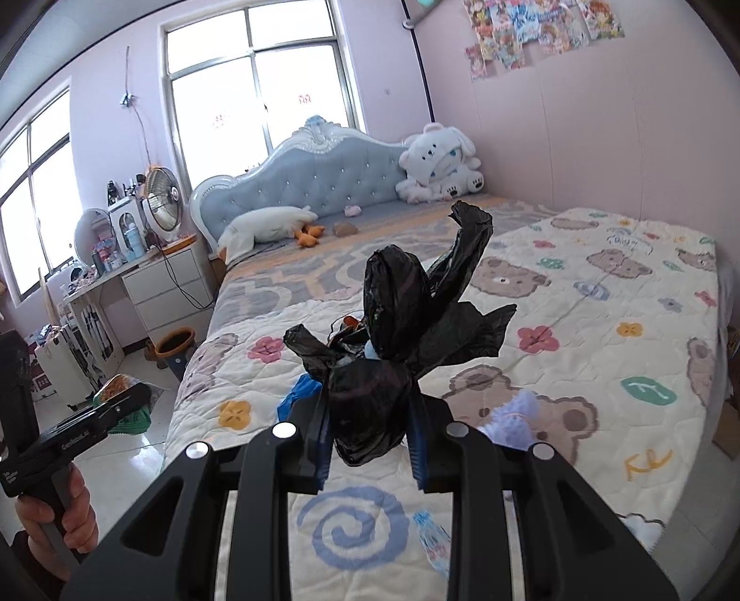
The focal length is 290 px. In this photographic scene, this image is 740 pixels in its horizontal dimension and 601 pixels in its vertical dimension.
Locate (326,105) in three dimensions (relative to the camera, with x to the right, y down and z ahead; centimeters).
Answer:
(-35.7, -161.1, 198.2)

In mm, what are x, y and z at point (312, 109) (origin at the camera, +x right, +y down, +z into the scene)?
(-471, -1555, 1958)

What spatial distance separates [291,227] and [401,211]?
0.70 m

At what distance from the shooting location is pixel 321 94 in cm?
193.3

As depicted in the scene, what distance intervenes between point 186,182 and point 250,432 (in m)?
2.17

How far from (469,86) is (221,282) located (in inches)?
92.04

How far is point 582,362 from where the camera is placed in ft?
1.21

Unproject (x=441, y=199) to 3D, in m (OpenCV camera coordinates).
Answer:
(0.513, -0.725, 1.942)

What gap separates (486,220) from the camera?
3.94 inches

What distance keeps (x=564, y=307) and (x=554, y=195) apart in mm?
1295

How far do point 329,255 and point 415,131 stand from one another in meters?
1.68

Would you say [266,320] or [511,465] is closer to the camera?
[511,465]

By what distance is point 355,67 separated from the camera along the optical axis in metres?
1.79

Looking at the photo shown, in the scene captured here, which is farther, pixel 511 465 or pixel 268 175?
pixel 268 175

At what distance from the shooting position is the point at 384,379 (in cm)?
9.1

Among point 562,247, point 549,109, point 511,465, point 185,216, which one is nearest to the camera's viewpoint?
point 511,465

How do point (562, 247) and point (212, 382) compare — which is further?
point (562, 247)

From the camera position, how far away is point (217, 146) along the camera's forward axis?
1786 millimetres

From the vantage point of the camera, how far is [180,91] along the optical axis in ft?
4.82

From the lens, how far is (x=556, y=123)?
3.736 ft

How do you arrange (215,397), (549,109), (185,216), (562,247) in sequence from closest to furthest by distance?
(215,397)
(562,247)
(549,109)
(185,216)

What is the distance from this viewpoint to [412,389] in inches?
3.77

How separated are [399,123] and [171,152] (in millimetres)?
1853
